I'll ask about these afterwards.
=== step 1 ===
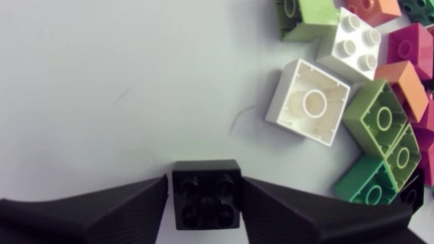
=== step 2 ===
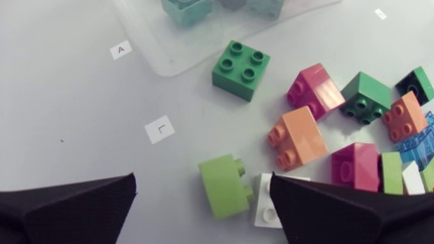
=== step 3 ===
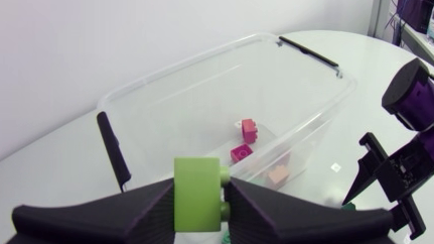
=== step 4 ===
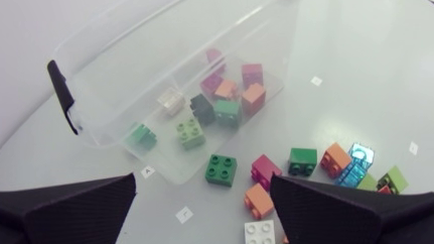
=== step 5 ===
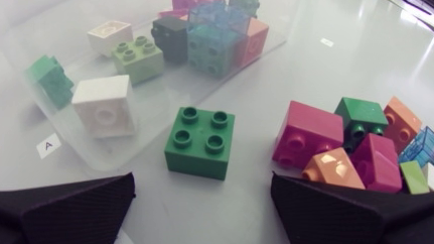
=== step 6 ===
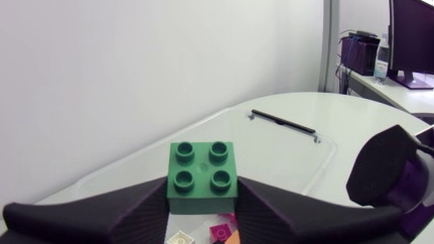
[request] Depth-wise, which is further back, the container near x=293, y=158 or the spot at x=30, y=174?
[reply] The spot at x=30, y=174.
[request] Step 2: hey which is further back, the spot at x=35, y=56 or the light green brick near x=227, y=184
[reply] The spot at x=35, y=56.
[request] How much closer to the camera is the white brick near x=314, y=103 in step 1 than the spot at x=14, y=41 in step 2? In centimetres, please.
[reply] 8.9 cm.
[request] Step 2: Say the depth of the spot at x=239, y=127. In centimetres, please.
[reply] Approximately 15.8 cm.
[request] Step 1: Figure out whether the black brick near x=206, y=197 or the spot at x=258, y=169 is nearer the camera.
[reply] The black brick near x=206, y=197.
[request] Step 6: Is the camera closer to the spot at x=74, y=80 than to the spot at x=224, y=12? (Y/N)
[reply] Y.
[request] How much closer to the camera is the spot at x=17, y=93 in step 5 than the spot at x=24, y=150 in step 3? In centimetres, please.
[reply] 29.2 cm.
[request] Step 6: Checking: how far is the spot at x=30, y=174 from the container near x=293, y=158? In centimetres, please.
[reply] Approximately 53.8 cm.
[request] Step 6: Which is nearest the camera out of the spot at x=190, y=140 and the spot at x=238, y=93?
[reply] The spot at x=190, y=140.
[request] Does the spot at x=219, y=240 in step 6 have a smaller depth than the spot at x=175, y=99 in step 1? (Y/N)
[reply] N.
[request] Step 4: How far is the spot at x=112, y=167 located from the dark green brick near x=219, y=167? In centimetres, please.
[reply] Approximately 17.1 cm.
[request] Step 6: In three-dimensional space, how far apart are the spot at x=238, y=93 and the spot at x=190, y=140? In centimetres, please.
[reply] Approximately 55.8 cm.
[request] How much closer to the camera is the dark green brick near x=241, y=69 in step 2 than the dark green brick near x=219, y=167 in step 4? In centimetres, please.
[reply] 12.0 cm.
